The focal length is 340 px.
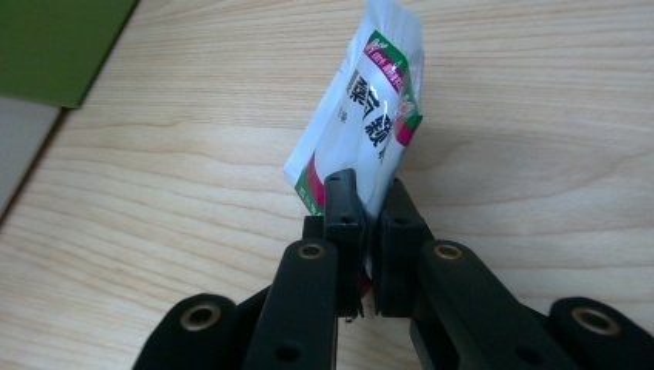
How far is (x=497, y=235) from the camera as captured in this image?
11.1 centimetres

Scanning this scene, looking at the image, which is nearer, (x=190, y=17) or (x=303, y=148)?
(x=303, y=148)

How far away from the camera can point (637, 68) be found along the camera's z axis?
0.120 metres

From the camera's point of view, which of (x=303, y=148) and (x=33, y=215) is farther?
(x=33, y=215)

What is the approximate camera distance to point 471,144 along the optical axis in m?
0.125

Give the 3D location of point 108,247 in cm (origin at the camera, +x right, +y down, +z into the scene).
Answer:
(-9.7, 2.8, 14.9)

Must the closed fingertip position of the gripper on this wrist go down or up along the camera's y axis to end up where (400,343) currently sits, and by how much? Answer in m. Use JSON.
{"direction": "down", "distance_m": 0.044}

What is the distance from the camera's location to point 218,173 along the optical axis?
0.492 ft

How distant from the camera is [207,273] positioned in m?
0.132

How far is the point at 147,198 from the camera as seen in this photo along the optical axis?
0.507 ft

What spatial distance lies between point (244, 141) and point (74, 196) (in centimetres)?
9.4

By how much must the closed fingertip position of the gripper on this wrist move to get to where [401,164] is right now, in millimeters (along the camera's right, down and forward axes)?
(20, -14, 17)

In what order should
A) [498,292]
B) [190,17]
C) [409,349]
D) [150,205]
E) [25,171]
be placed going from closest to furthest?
1. [498,292]
2. [409,349]
3. [150,205]
4. [25,171]
5. [190,17]

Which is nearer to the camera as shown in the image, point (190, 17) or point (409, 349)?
point (409, 349)

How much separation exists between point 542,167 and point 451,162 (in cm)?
3.0

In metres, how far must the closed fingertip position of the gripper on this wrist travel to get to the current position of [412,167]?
0.031

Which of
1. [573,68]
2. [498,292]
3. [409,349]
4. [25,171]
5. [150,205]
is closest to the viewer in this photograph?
[498,292]

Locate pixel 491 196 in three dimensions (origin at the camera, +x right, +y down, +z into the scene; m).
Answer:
(0.057, 0.004, 0.116)

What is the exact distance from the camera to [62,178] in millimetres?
174

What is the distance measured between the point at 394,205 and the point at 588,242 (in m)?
0.068

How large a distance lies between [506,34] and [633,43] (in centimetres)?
4.3

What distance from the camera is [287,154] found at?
144mm

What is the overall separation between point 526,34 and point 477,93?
0.113ft

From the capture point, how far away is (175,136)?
6.52 inches

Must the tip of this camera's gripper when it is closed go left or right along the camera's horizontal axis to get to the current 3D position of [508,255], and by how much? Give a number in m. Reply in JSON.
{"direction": "right", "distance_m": 0.050}

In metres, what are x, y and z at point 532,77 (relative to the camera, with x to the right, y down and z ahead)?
(0.080, -0.041, 0.129)

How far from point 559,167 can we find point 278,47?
0.136 m
